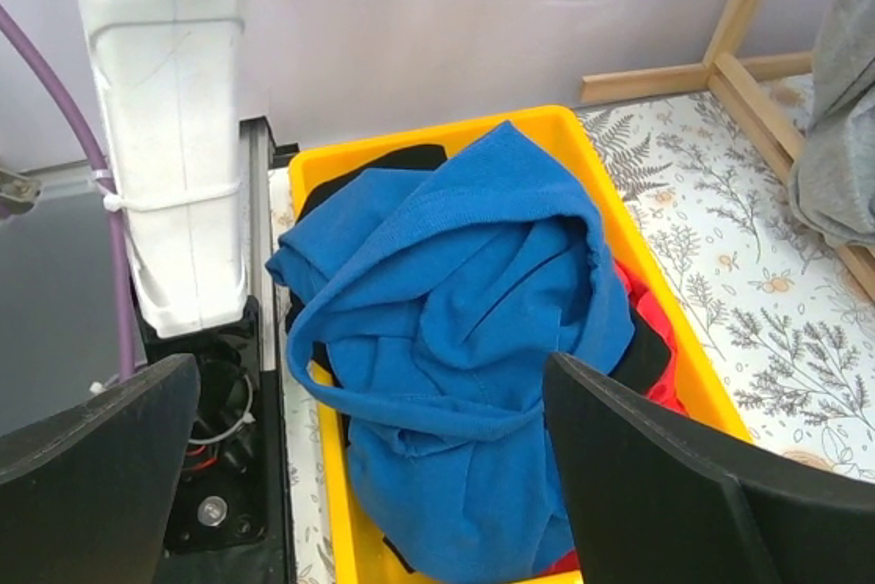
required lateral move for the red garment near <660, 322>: right
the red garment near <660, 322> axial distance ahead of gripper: 15.6cm
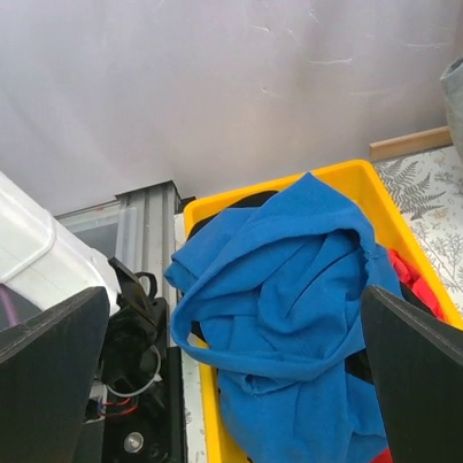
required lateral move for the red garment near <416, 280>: right
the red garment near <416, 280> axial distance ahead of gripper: 17.1cm
